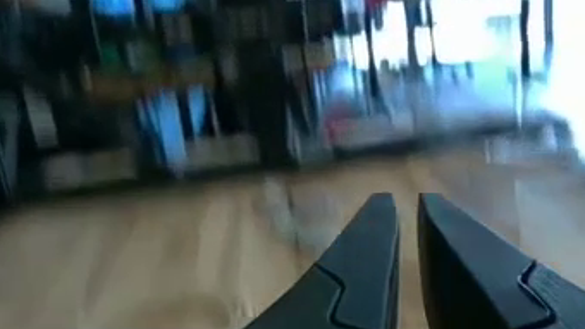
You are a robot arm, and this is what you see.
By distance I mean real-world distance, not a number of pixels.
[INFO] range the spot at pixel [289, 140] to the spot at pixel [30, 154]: 34.2cm
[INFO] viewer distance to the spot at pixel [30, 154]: 78.5cm
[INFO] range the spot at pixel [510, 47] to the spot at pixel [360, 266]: 454.4cm
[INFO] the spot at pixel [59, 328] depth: 50.8cm
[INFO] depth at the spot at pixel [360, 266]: 7.5cm
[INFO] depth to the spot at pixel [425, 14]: 405.3cm
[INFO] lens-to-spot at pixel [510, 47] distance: 418.1cm
